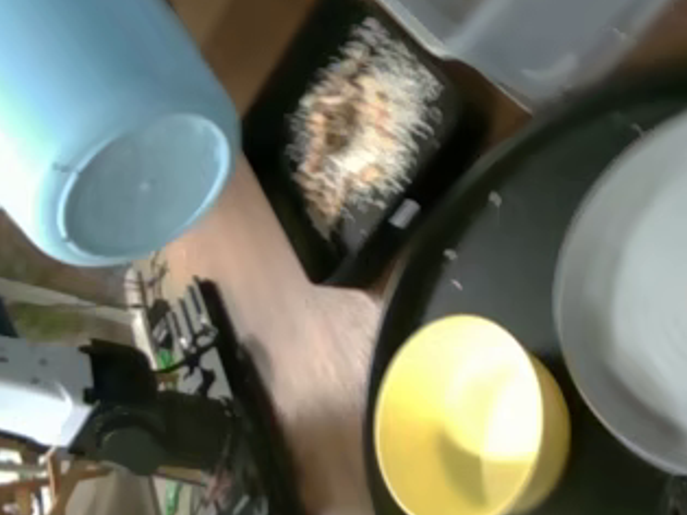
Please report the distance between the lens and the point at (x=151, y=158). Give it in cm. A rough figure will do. 19
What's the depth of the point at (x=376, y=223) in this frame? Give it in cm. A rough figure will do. 53
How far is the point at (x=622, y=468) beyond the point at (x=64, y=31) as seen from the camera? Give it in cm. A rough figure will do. 20
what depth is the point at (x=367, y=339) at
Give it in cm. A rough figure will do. 56
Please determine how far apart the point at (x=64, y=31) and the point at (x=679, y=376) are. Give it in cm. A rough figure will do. 33
